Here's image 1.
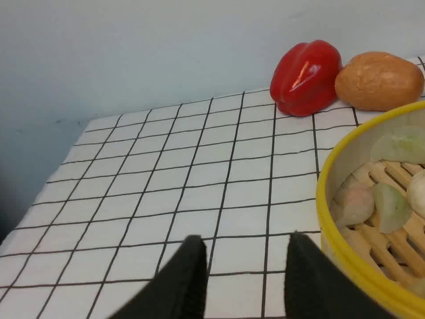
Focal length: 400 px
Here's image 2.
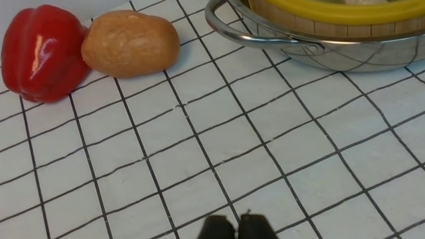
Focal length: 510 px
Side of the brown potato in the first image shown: right.
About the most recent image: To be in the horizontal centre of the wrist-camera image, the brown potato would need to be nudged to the right.
